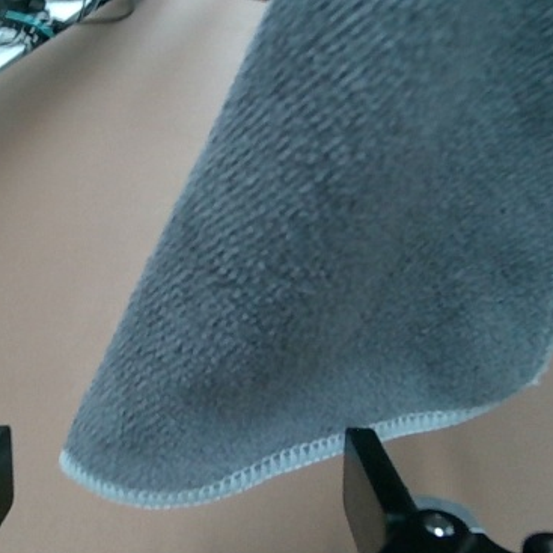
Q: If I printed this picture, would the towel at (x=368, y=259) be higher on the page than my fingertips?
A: yes
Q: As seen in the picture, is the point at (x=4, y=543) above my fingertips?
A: no
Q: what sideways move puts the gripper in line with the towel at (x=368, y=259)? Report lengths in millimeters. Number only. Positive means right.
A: 49
